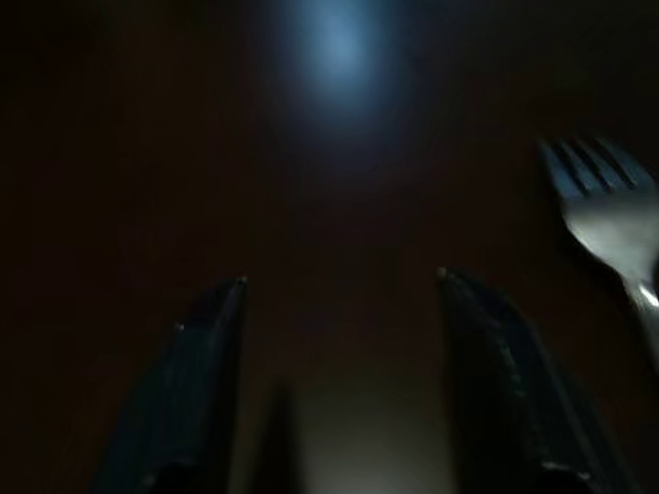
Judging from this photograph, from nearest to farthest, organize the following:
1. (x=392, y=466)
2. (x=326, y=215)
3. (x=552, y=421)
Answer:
(x=552, y=421) < (x=392, y=466) < (x=326, y=215)

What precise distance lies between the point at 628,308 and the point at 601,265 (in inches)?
0.52

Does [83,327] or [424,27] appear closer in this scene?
[83,327]

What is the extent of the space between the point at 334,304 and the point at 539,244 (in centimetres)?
6.0

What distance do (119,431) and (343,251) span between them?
4.00 inches

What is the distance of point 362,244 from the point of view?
16.6 centimetres

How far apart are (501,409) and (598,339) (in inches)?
2.83

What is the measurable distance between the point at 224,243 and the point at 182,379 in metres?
0.10

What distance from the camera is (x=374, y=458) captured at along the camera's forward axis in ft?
0.41

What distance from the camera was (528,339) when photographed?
0.08 m

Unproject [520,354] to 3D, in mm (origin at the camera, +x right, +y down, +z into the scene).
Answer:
(27, 15, 81)

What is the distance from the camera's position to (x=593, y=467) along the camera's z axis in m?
0.07

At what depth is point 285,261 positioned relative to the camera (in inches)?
6.54

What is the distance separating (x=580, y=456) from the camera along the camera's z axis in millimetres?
69

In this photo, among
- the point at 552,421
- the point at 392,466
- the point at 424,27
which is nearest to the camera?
the point at 552,421

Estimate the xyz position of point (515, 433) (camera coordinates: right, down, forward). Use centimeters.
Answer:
(2.4, 2.4, 7.3)

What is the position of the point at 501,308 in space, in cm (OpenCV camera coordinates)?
(2.8, 1.0, 9.1)

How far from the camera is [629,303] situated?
0.14 metres

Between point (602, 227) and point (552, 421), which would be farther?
point (602, 227)

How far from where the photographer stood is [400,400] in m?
0.13

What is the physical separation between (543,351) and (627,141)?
4.84 inches

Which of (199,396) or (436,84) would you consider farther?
(436,84)

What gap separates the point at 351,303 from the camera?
15.2 cm
